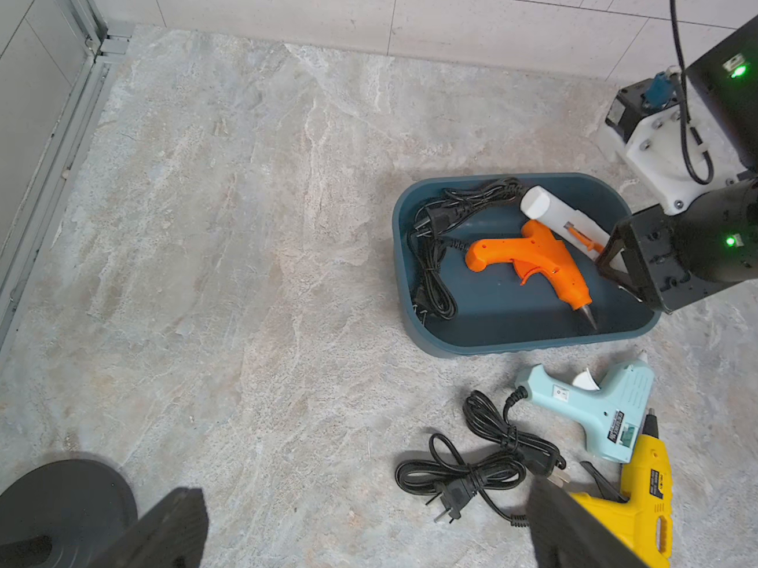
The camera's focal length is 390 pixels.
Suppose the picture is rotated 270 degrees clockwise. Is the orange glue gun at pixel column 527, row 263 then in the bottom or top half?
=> top
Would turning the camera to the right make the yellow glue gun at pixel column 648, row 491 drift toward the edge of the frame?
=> no
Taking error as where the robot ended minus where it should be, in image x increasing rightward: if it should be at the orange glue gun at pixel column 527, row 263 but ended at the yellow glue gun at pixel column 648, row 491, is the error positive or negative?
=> positive
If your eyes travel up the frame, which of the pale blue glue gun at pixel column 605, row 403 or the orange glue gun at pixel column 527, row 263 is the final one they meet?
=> the orange glue gun
